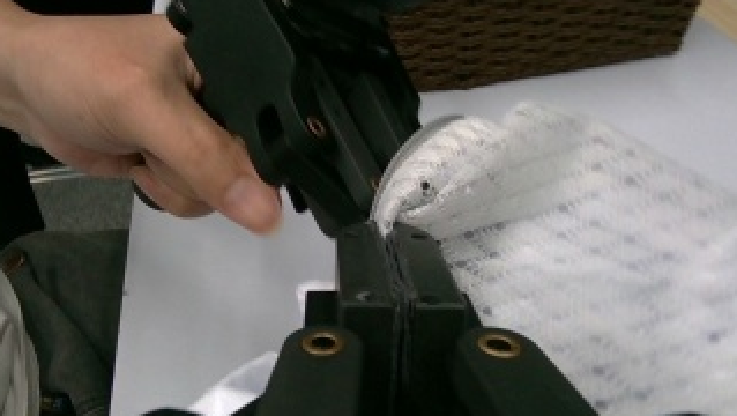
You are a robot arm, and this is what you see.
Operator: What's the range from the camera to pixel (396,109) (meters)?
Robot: 0.169 m
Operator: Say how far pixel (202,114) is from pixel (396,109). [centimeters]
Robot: 6.3 cm
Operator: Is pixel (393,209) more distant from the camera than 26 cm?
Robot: No
